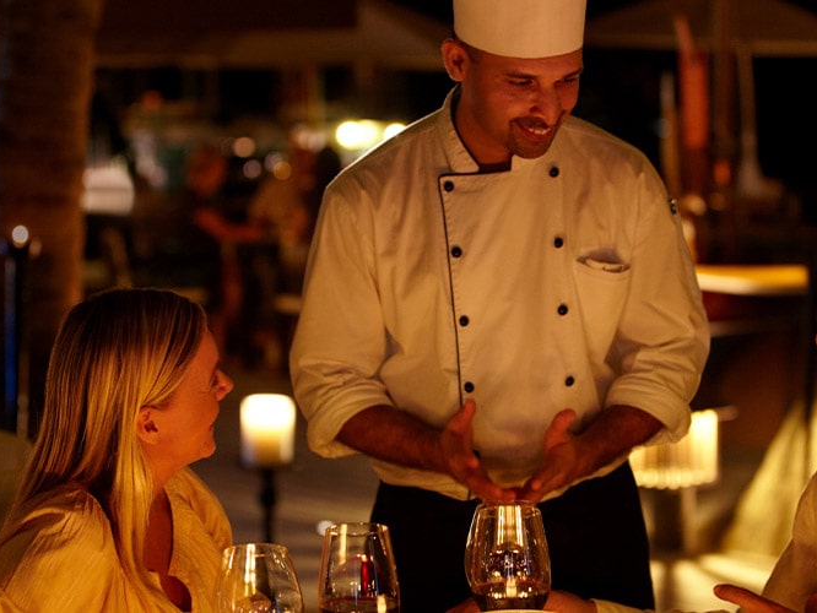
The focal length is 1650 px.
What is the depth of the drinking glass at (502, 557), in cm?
217.8
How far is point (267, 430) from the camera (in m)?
5.416
